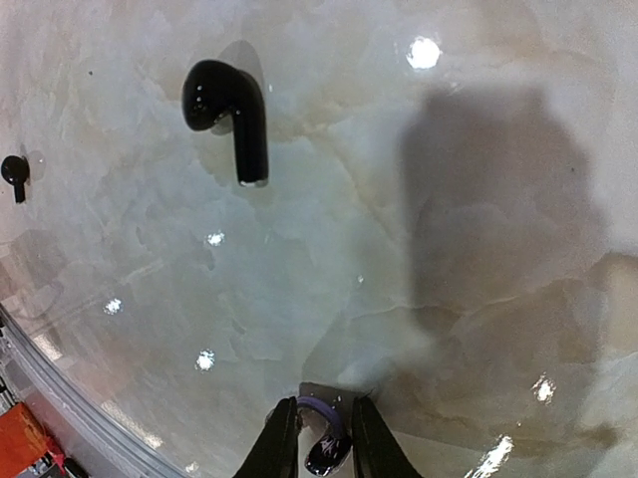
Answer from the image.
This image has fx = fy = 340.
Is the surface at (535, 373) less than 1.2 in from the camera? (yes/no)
No
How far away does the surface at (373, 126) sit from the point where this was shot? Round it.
About 3 in
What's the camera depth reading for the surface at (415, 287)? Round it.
About 3 in
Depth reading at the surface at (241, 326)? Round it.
About 4 in
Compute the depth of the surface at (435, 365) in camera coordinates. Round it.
About 3 in
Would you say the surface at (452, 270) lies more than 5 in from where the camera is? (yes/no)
No
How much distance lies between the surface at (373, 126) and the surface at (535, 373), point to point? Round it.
About 3 in
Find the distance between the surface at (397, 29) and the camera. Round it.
About 2 in
